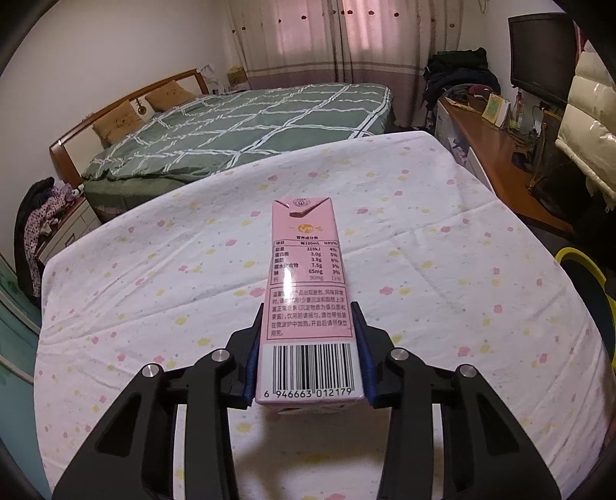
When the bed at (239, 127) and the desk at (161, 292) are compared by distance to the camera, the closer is the desk.
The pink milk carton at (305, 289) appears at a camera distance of 10.2 centimetres.
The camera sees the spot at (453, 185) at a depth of 22.3 centimetres.
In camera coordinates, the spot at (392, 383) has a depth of 6.3 centimetres.
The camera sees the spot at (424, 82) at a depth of 183.1 centimetres.
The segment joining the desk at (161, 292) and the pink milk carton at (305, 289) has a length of 14.5 centimetres.
